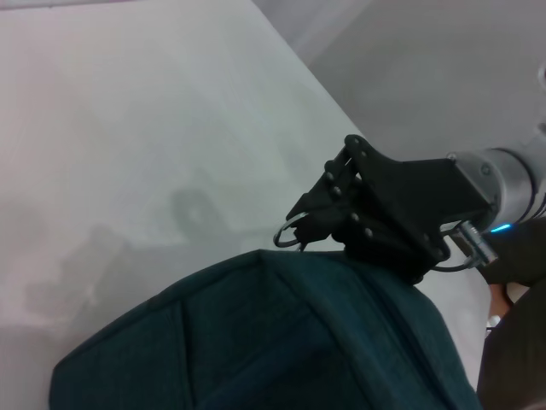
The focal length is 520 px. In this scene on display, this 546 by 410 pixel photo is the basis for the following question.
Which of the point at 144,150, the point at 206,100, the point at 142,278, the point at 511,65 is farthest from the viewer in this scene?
the point at 511,65

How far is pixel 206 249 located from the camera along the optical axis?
0.448 metres

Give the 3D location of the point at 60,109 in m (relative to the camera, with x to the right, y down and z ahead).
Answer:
(-0.166, -0.079, 0.421)

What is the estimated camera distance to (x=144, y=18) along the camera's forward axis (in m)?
0.570

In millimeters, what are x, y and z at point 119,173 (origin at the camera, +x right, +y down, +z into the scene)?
(-122, -28, 427)

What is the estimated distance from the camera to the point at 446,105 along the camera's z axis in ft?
5.331

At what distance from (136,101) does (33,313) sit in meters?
0.238

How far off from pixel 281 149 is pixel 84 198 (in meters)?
0.284

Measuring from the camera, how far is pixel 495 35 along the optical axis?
58.52 inches

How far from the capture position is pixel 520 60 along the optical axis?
1493mm

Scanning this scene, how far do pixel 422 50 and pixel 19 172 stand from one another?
1.442 m

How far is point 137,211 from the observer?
0.419 meters

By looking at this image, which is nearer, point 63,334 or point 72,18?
point 63,334

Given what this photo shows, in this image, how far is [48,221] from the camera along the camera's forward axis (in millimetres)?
360

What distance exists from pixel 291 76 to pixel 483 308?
442mm

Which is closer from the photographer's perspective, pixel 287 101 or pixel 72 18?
pixel 72 18

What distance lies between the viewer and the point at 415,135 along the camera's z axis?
1.708 m

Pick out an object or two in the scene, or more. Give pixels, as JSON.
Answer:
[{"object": "round metal zipper ring", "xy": [289, 236]}]
